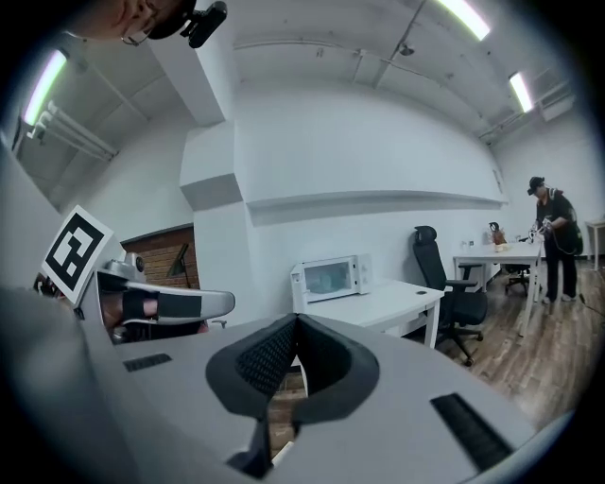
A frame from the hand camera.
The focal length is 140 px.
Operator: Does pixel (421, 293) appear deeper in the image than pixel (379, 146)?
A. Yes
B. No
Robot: B
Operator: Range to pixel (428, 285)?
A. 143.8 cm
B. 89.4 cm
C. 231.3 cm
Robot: B
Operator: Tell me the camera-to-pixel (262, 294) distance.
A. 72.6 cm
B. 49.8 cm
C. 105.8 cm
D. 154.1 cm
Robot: C
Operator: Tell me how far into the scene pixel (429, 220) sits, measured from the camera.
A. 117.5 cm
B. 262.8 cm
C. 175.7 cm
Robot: A
